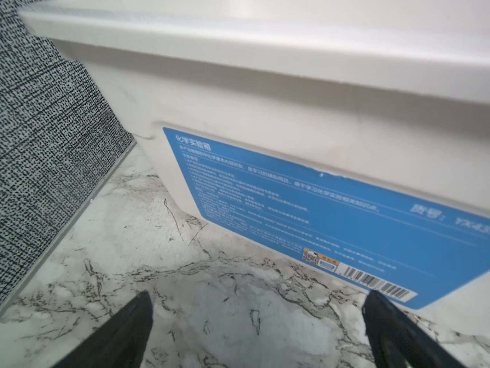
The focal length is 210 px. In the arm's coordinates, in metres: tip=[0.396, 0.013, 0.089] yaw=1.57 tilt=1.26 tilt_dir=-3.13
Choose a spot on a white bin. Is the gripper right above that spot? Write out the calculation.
White bin: at (271, 117)
Spot straight below the gripper: (259, 347)
Gap right in the image ≈ 0.010 m
Gap up in the image ≈ 0.058 m
Image right, in the arm's axes = (cos(yaw), sin(yaw)) = (cos(1.57), sin(1.57)) = (0.001, 1.000)
Image up, in the arm's axes = (-sin(yaw), cos(yaw)) = (-1.000, 0.001)
Move = gap right · image right + gap up · image up = 0.010 · (0.001, 1.000) + 0.058 · (-1.000, 0.001) = (-0.058, 0.010) m
New position = tip + move = (0.396, 0.013) + (-0.058, 0.010) = (0.338, 0.023) m
Distance to move = √((-0.058)² + 0.010²) = 0.059 m
Lined up (within 0.02 m)? 0.059 ≥ 0.02, so no
